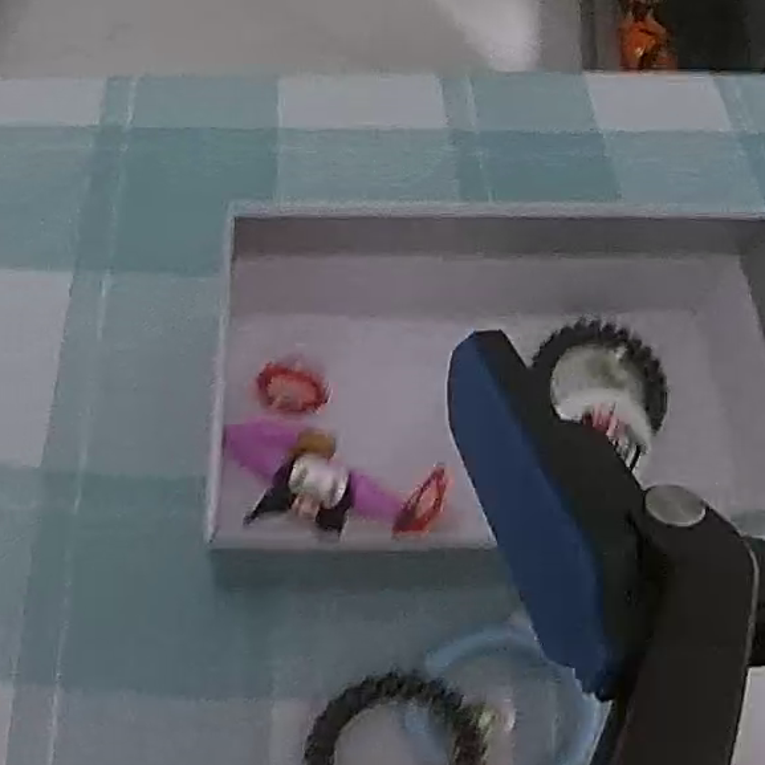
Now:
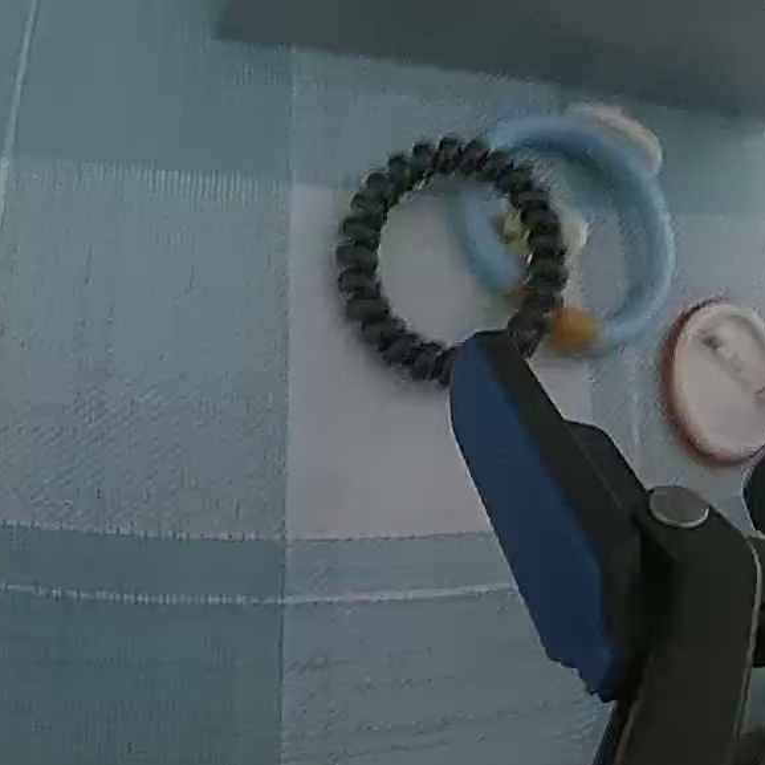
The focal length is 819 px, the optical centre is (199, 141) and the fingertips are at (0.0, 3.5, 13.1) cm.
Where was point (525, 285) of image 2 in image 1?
out of view
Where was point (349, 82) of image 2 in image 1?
[322, 618]
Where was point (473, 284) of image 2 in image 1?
out of view
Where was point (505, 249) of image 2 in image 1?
[438, 746]
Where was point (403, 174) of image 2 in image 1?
[356, 700]
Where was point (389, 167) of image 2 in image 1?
[344, 696]
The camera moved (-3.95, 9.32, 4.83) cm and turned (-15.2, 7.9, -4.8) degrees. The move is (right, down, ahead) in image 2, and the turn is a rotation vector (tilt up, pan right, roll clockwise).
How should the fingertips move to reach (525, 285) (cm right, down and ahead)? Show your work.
In image 1: out of view, so can't triangulate
Depth ≈ 16.2 cm
Right of the camera ≈ 6.9 cm
Down from the camera ≈ 3.1 cm
Offset = (right, down, depth) − fingertips = (6.9, 3.1, 16.2) − (0.0, 3.5, 13.1) = (6.9, -0.4, 3.1) cm
Is that point where the fingertips would close? no
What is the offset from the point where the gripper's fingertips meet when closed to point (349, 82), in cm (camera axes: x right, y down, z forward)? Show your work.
In image 1: (322, 618)
Lens distortion: too large to triangulate
Depth ≈ 18.9 cm
Right of the camera = (x − centre x) × depth / focal length = (349 − 199) × 18.9 / 819 = 3.5 cm
Down from the camera = (y − centre y) × depth / focal length = (82 − 141) × 18.9 / 819 = -1.4 cm
Offset = (right, down, depth) − fingertips = (3.5, -1.4, 18.9) − (0.0, 3.5, 13.1) = (3.5, -4.9, 5.8) cm
Is that point where the fingertips would close? no
